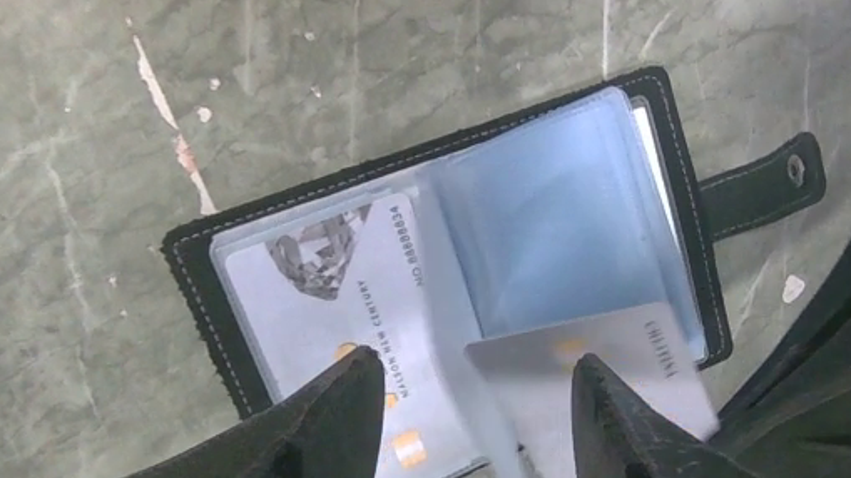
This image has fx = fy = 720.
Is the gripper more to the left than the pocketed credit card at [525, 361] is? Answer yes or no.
Yes
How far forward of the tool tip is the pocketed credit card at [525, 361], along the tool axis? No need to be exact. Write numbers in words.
Two centimetres
